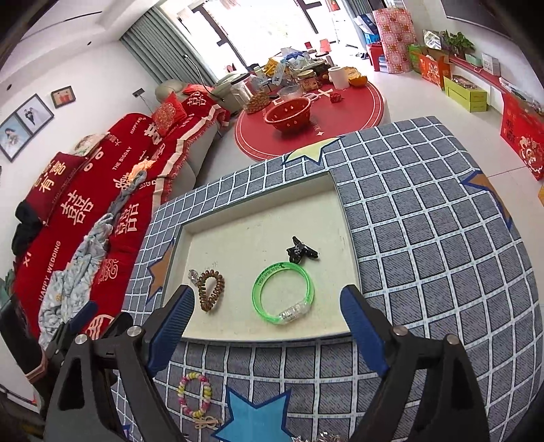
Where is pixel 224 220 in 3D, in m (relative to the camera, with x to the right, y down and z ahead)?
(-0.073, -0.021, 0.362)

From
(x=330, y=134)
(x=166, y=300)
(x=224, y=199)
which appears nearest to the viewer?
(x=166, y=300)

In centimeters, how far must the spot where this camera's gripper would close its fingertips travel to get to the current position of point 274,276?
13.3

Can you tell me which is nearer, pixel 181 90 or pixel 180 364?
pixel 180 364

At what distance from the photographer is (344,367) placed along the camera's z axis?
167 mm

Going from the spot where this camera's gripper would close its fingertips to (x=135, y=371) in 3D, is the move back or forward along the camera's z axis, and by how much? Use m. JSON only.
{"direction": "back", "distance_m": 0.080}

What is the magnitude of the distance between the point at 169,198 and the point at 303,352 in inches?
46.95

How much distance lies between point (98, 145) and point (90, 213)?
26.89 inches

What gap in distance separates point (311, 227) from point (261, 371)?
0.634 feet

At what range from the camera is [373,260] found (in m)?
0.214

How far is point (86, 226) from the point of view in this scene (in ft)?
3.513

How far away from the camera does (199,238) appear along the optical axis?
15.05 inches

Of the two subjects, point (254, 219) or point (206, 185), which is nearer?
point (254, 219)

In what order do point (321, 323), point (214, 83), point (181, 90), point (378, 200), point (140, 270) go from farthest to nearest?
point (214, 83) → point (181, 90) → point (140, 270) → point (378, 200) → point (321, 323)

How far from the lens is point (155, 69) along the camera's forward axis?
7.114ft

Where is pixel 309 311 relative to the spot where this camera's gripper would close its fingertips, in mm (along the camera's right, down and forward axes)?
(47, 51, 88)

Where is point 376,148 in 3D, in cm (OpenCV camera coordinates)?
(18.4, -14.0, 29.6)

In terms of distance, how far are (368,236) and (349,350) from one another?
0.438 feet

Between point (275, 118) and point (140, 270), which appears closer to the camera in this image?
point (140, 270)

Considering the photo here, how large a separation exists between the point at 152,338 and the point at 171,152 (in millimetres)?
1531

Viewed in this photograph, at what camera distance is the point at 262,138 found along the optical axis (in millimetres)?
748

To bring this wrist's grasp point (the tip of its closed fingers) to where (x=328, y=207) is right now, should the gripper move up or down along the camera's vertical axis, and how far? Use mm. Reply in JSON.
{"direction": "up", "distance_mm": 71}

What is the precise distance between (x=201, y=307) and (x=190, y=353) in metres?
0.075

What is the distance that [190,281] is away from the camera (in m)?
0.334

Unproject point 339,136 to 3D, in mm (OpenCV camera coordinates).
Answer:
(139, -183, 354)

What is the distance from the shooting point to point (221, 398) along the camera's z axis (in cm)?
19.8

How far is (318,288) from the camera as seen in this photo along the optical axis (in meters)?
0.228
